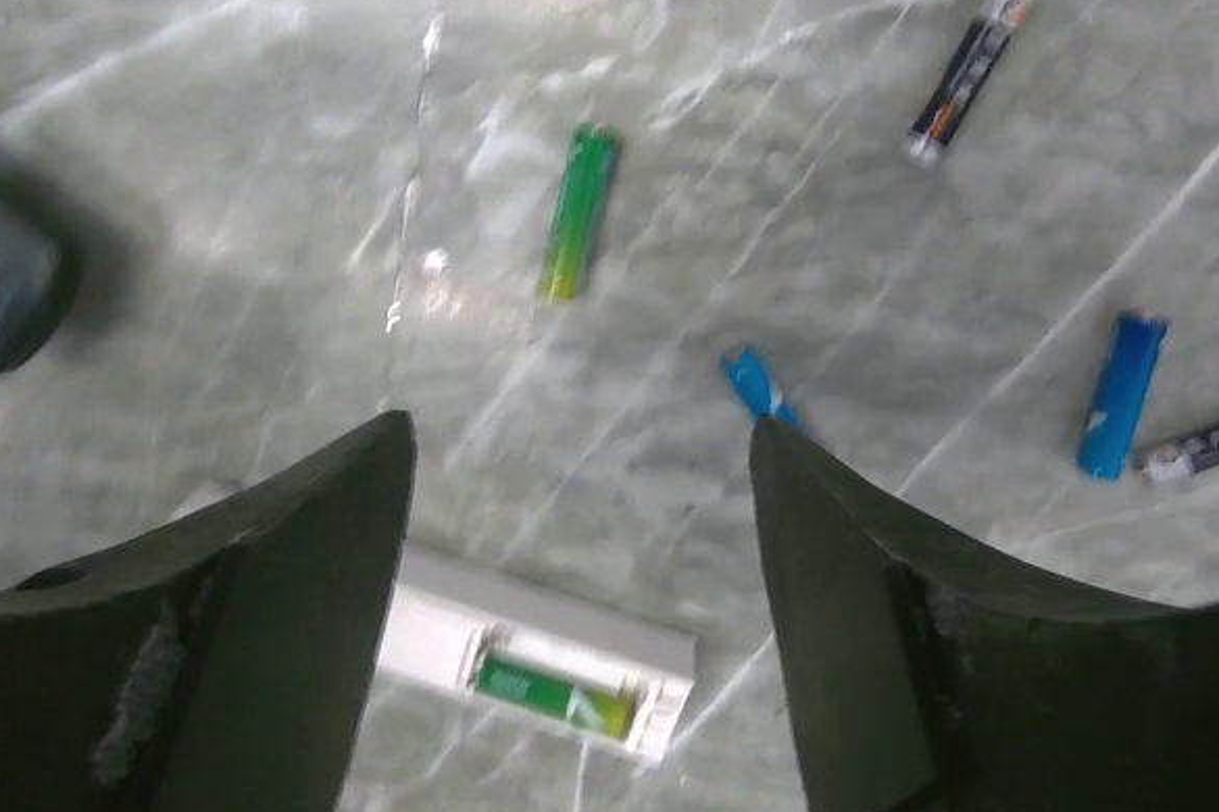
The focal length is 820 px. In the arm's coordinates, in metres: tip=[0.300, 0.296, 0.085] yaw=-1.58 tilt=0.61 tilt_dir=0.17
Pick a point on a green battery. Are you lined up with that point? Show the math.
Green battery: at (594, 148)
Where the gripper would land if lowered vertically: (623, 330)
Error right in the image: about -0.006 m
Error up in the image: about 0.048 m
Image right, in the arm's axes = (cos(yaw), sin(yaw)) = (cos(-1.58), sin(-1.58)) = (-0.009, -1.000)
Image up, in the arm's axes = (-sin(yaw), cos(yaw)) = (1.000, -0.009)
Move = error right * image right + error up * image up = -0.006 * (-0.009, -1.000) + 0.048 * (1.000, -0.009) = (0.048, 0.006) m
Target = tip + move = (0.300, 0.296) + (0.048, 0.006) = (0.348, 0.302) m
Distance to move = sqrt(0.048^2 + 0.006^2) = 0.048 m
Lined up (within 0.02 m)? 0.048 >= 0.02, so no
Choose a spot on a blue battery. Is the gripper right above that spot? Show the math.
Blue battery: at (1136, 348)
Where the gripper would land if lowered vertically: (623, 330)
Error right in the image: about 0.126 m
Error up in the image: about 0.001 m
Image right, in the arm's axes = (cos(yaw), sin(yaw)) = (cos(-1.58), sin(-1.58)) = (-0.009, -1.000)
Image up, in the arm's axes = (-sin(yaw), cos(yaw)) = (1.000, -0.009)
Move = error right * image right + error up * image up = 0.126 * (-0.009, -1.000) + 0.001 * (1.000, -0.009) = (0.000, -0.126) m
Target = tip + move = (0.300, 0.296) + (0.000, -0.126) = (0.300, 0.170) m
Distance to move = sqrt(0.000^2 + (-0.126)^2) = 0.126 m
Lined up (within 0.02 m)? 0.126 >= 0.02, so no
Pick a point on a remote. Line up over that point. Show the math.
Remote: at (1, 273)
Where the gripper would land if lowered vertically: (623, 330)
Error right in the image: about -0.154 m
Error up in the image: about 0.018 m
Image right, in the arm's axes = (cos(yaw), sin(yaw)) = (cos(-1.58), sin(-1.58)) = (-0.009, -1.000)
Image up, in the arm's axes = (-sin(yaw), cos(yaw)) = (1.000, -0.009)
Move = error right * image right + error up * image up = -0.154 * (-0.009, -1.000) + 0.018 * (1.000, -0.009) = (0.019, 0.154) m
Target = tip + move = (0.300, 0.296) + (0.019, 0.154) = (0.319, 0.450) m
Distance to move = sqrt(0.019^2 + 0.154^2) = 0.155 m
Lined up before moving (within 0.02 m)? 0.155 >= 0.02, so no
